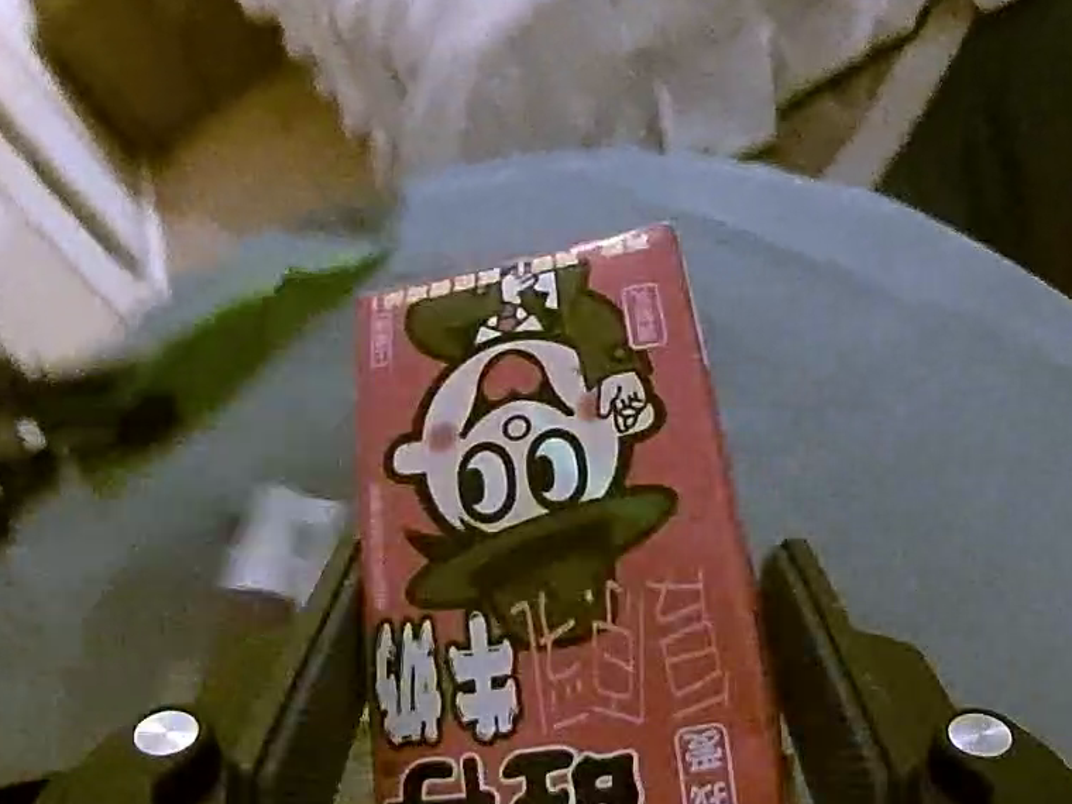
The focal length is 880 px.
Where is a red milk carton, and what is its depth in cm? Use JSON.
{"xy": [567, 666], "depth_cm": 9.8}
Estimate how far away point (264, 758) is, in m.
0.076
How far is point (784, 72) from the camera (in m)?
0.487
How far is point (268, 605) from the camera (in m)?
0.243
